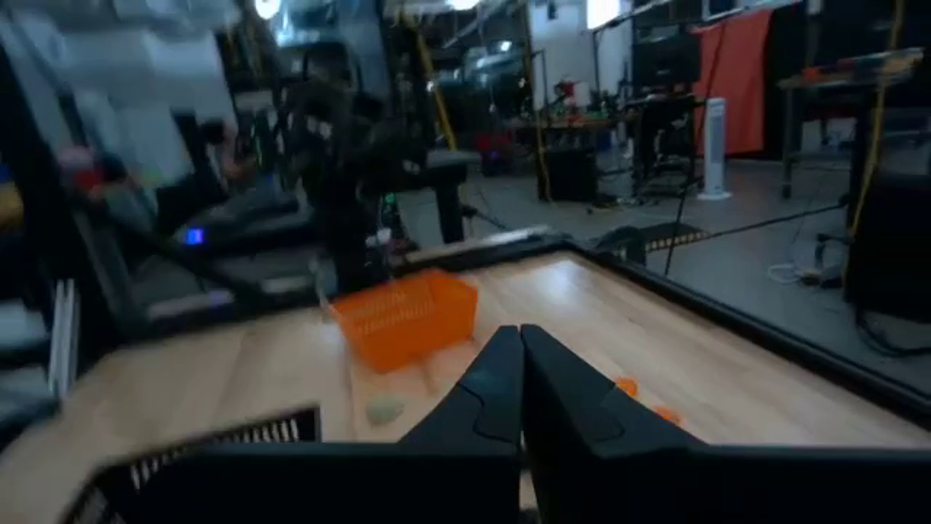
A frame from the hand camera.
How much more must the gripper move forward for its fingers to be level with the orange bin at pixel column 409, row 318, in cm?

35.9cm in the pointing direction.

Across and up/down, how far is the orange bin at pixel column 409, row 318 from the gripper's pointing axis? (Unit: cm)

You'd move 7.7cm to the left and 17.6cm down.

